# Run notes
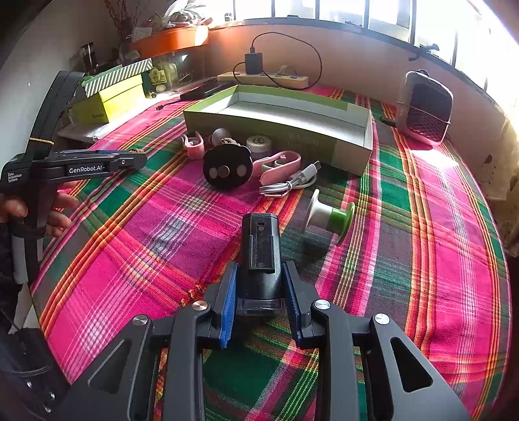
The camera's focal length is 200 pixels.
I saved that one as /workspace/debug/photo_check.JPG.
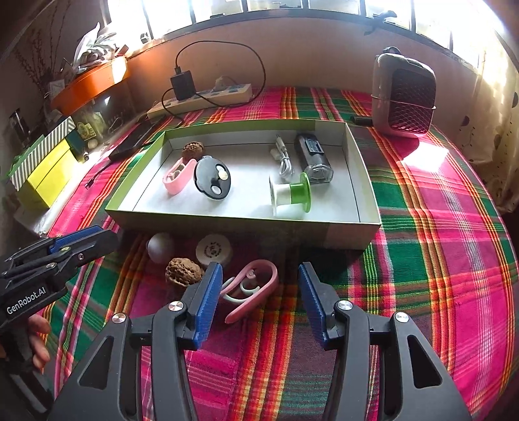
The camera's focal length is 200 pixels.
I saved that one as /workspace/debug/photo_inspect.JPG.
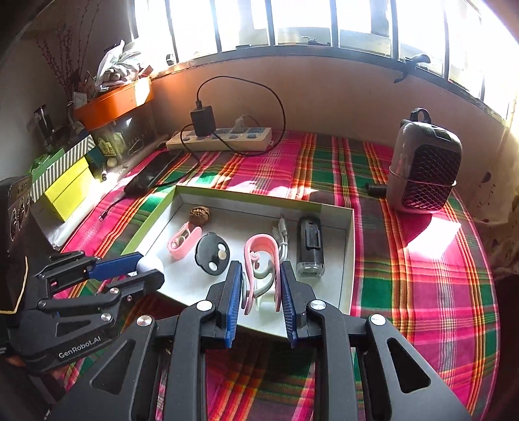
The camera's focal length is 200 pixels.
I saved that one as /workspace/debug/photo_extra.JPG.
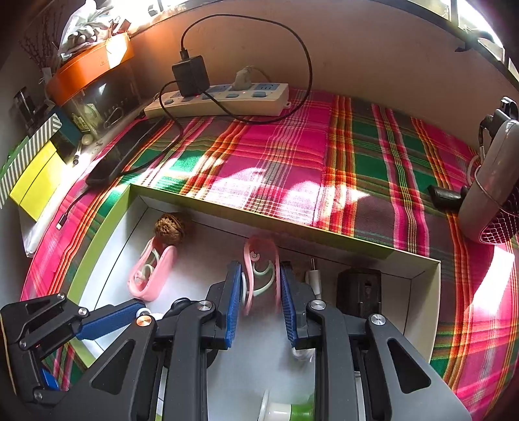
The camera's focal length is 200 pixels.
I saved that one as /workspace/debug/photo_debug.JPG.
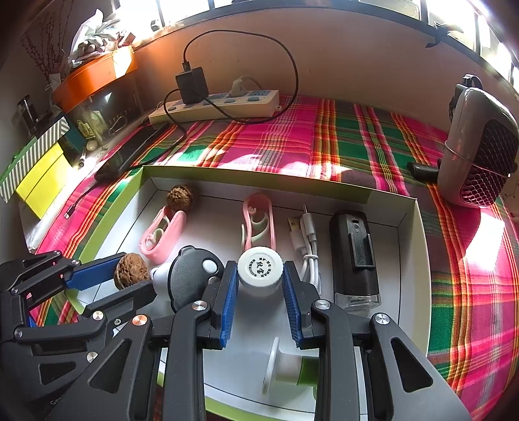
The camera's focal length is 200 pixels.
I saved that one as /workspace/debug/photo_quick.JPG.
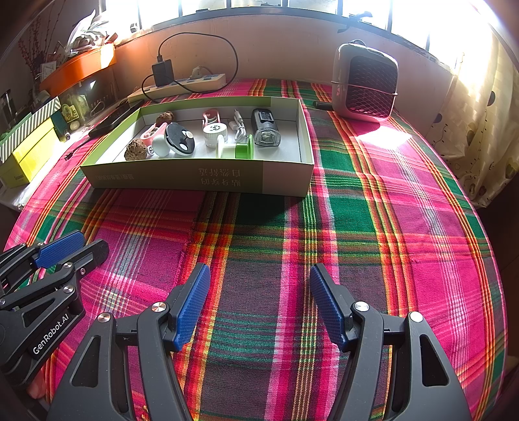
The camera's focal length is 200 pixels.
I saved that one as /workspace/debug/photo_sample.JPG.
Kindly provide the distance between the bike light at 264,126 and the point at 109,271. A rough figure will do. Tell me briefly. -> Roughly 20 centimeters in a straight line.
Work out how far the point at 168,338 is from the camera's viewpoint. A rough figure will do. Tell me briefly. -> 6 centimeters from the camera.
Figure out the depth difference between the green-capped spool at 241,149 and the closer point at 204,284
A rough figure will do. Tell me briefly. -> It's 6 centimeters deeper.
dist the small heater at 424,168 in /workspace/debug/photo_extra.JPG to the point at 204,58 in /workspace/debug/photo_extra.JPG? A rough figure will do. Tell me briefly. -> It's about 53 centimeters.
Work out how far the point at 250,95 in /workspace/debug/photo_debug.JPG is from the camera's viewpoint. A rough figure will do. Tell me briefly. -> Depth: 24 centimeters.
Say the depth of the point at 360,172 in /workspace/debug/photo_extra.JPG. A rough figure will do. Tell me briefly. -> It's roughly 32 centimeters from the lens.
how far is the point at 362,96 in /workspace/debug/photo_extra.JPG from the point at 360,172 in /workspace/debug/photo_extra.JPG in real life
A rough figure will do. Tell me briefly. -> approx 19 centimeters
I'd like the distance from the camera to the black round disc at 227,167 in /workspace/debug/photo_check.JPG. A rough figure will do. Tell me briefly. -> About 16 centimeters.
